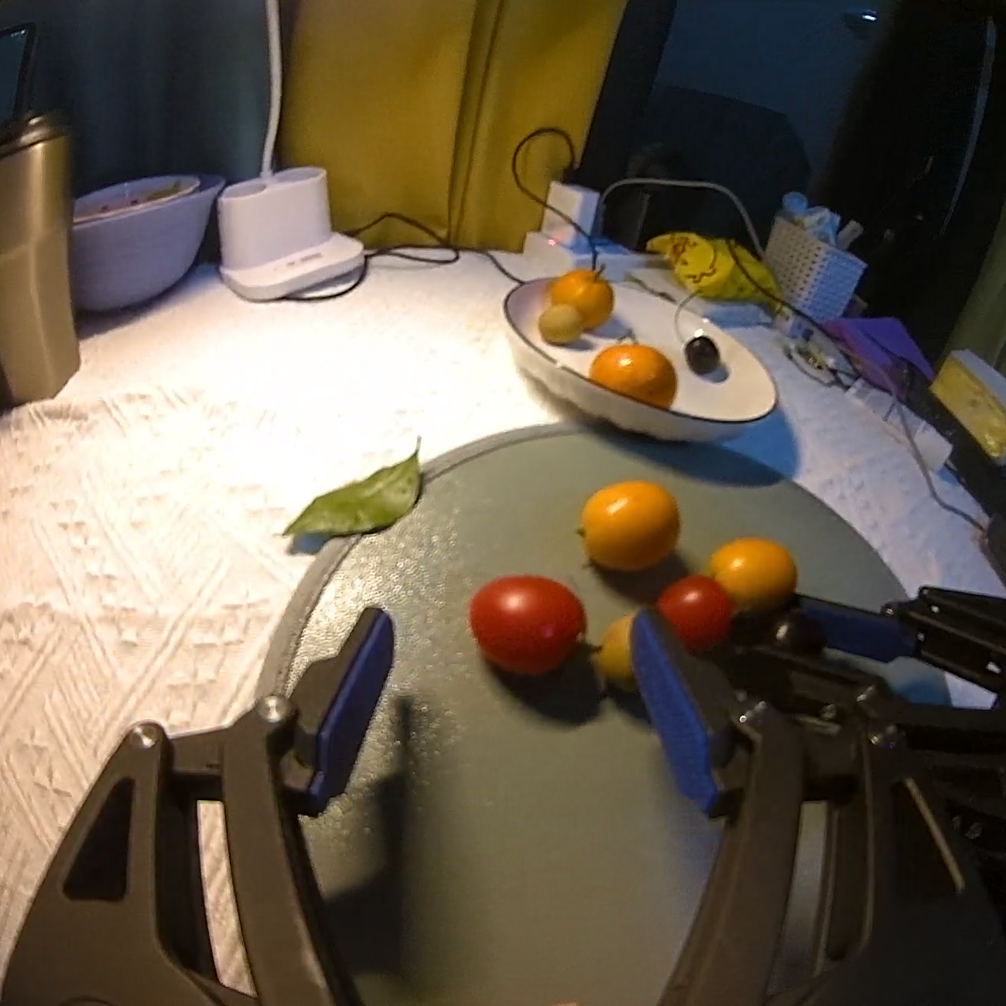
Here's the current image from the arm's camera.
A point one quarter of the way from the green leaf at <371, 504> toward the red tomato at <526, 623> lies on which side of the green leaf at <371, 504>, right or left? -> Right.
In a swap of the red tomato at <526, 623> and the green leaf at <371, 504>, is the green leaf at <371, 504>'s trip across the image toward the right or left? -> Right.
